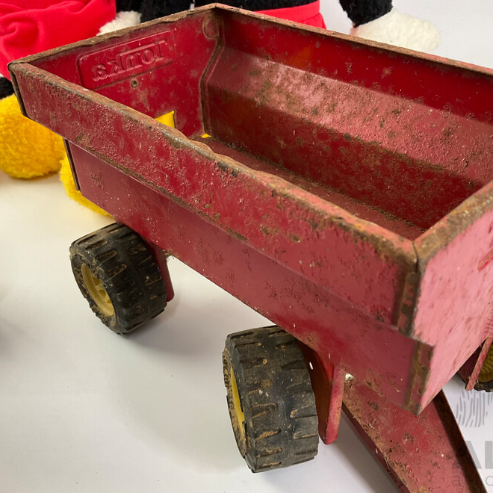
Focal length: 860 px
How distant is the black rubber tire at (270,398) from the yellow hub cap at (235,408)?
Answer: around 1.1 in
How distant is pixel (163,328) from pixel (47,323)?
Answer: around 2.2 in
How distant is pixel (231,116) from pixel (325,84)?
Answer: around 2.3 in
